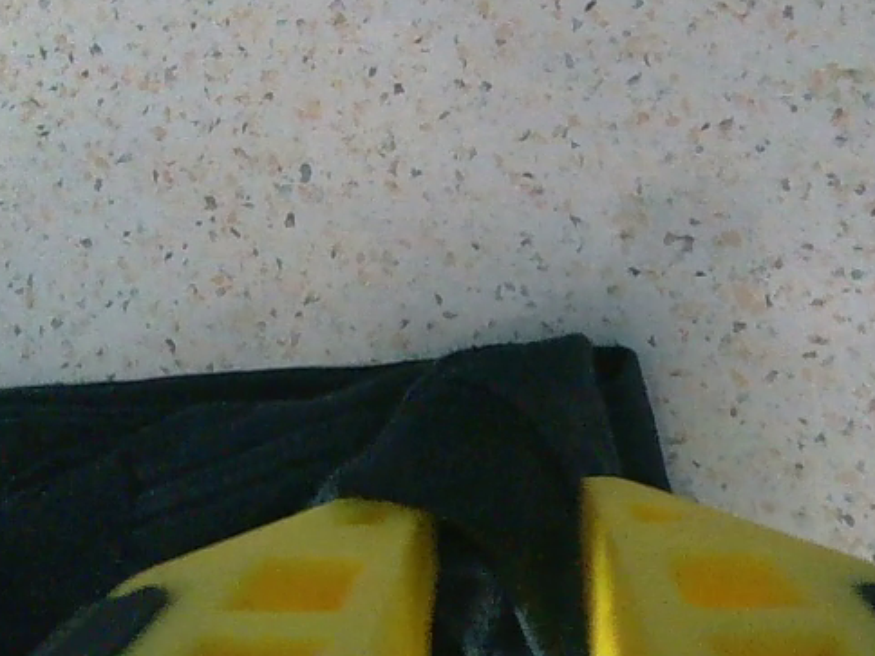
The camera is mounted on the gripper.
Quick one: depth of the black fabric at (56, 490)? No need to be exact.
6 inches
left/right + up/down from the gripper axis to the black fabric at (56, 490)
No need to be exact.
left: 4 inches and down: 2 inches
